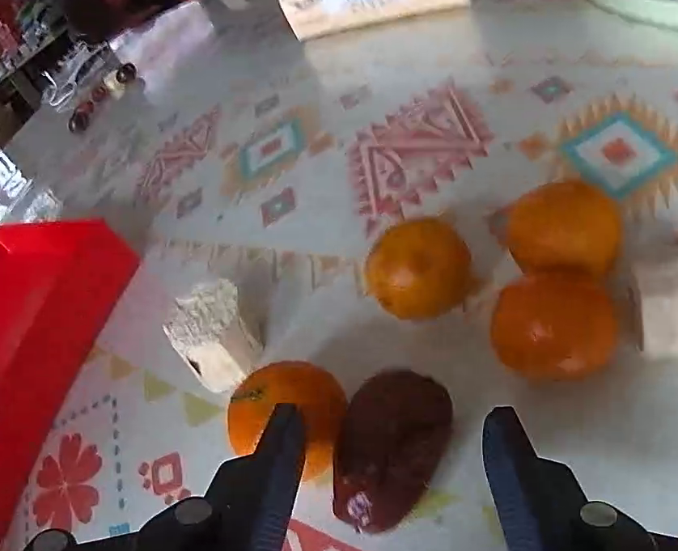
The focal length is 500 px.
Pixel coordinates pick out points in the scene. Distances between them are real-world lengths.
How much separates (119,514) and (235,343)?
0.281 ft

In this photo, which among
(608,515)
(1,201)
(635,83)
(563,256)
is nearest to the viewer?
(608,515)

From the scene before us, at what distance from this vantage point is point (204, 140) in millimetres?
324

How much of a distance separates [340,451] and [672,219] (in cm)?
13.4

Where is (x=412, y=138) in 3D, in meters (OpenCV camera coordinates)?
(0.034, -0.065, 0.228)

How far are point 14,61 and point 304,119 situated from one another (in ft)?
14.51

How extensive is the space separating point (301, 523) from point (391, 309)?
72 millimetres

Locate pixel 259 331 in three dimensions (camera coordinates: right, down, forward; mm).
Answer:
(-31, 21, 190)

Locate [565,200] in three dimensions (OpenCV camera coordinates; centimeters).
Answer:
(6.5, -2.2, 13.1)

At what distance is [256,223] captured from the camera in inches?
9.29

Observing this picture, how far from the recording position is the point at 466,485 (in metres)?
0.12

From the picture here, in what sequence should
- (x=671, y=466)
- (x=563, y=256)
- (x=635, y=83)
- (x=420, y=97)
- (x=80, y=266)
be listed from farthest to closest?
(x=420, y=97)
(x=80, y=266)
(x=635, y=83)
(x=563, y=256)
(x=671, y=466)

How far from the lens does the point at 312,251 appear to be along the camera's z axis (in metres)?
0.21

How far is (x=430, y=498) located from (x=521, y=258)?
2.90 inches

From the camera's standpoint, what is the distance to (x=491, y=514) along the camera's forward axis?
0.12m

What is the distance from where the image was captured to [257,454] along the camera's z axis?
97 millimetres

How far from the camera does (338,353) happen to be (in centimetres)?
16.9

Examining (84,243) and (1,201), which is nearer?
(84,243)

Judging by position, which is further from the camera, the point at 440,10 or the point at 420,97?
the point at 440,10

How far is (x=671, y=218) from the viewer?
144 millimetres

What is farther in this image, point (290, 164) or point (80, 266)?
point (290, 164)

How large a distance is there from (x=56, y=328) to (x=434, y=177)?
0.19 m

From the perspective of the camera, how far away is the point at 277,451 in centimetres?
9.9
